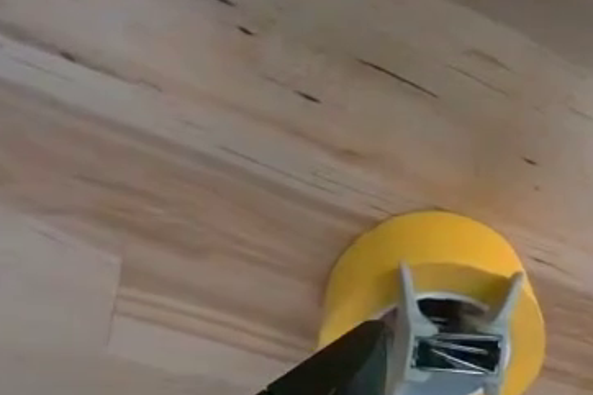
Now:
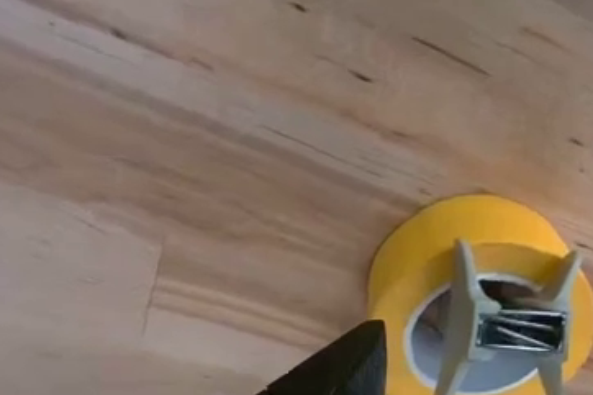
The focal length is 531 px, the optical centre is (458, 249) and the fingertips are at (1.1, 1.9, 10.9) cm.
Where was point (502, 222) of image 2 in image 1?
[453, 240]
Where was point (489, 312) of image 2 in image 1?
[425, 335]
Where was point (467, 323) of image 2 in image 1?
[404, 345]
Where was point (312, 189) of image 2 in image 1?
[265, 205]
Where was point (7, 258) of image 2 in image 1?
out of view
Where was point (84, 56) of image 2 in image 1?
[34, 76]
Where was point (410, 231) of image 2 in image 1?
[364, 247]
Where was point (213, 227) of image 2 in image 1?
[170, 240]
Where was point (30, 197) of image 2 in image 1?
out of view
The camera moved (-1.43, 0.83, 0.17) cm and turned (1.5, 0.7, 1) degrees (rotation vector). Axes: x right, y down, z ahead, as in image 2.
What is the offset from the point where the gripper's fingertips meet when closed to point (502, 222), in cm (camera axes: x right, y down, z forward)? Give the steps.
Match in image 1: (453, 240)
Lens distortion: small
Corrected for the turn = (453, 240) rotated by (-1.5, -0.7, -1) degrees = (446, 254)
Disparity in x = 446 - 502 = -56 px
Pixels from centre = 446 - 458 = -12 px
Depth = (focal length · move right - pixels from centre · move ahead) / disparity = (531 · (-1.43) - (-12) · 0.17) / (-56) = (-759.33 - (-2.04)) / (-56) = -757.29 / (-56) = 13.5 cm
Right of the camera = (x - centre x) · depth / focal length = (502 - 458) · 13.5 / 531 = 1.1 cm
Down from the camera = (y - centre y) · depth / focal length = (222 - 249) · 13.5 / 531 = -0.7 cm
From the fingertips = (right, down, depth) - fingertips = (1.1, -0.7, 13.5) - (1.1, 1.9, 10.9) = (0.0, -2.6, 2.6) cm
Would the fingertips close on that exact spot? no
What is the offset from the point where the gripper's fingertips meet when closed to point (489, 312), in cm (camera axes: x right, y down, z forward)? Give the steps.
Match in image 1: (425, 335)
Lens distortion: small
Corrected for the turn = (425, 335) rotated by (-1.5, -0.7, -1) degrees = (420, 350)
Disparity in x = 420 - 489 = -69 px
Pixels from centre = 420 - 458 = -38 px
Depth = (focal length · move right - pixels from centre · move ahead) / disparity = (531 · (-1.43) - (-38) · 0.17) / (-69) = (-759.33 - (-6.46)) / (-69) = -752.87 / (-69) = 10.9 cm
Right of the camera = (x - centre x) · depth / focal length = (489 - 458) · 10.9 / 531 = 0.6 cm
Down from the camera = (y - centre y) · depth / focal length = (312 - 249) · 10.9 / 531 = 1.3 cm
From the fingertips = (right, down, depth) - fingertips = (0.6, 1.3, 10.9) - (1.1, 1.9, 10.9) = (-0.5, -0.6, 0.0) cm
Would the fingertips close on that exact spot? yes
